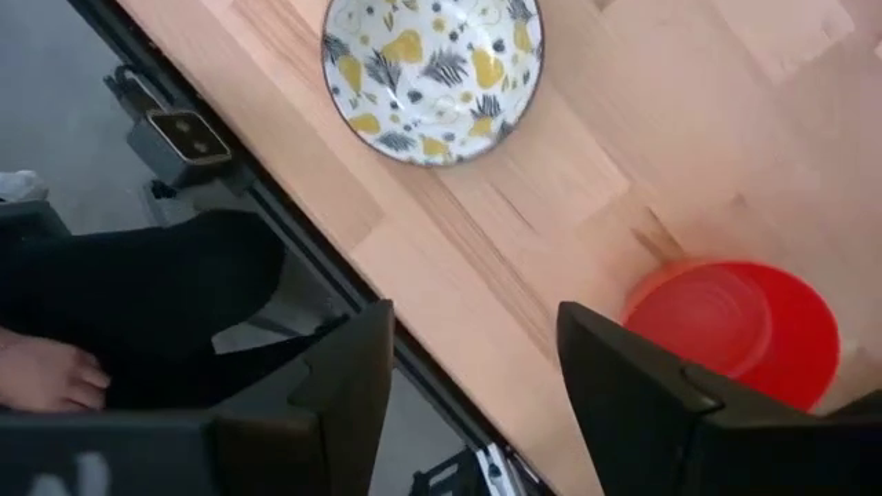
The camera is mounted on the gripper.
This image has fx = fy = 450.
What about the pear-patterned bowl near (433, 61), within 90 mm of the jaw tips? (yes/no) no
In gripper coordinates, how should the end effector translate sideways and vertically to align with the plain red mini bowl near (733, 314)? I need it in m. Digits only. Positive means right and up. [0.190, -0.093]
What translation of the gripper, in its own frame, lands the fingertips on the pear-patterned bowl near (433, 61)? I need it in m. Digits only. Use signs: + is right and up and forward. [-0.017, 0.068, 0.211]
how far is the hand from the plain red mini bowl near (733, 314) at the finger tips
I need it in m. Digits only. 0.274
